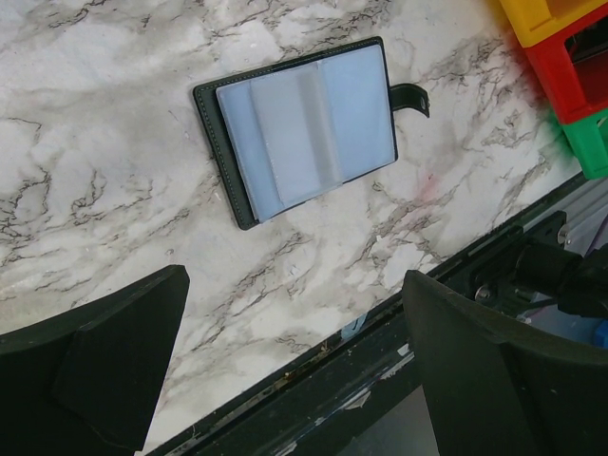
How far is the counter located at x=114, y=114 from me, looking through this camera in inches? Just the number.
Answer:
8.6
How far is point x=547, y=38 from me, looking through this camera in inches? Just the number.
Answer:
13.3
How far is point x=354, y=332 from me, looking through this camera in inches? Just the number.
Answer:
15.2
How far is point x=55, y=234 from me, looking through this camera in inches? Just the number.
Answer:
8.7
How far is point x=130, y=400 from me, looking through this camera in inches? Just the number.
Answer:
4.1
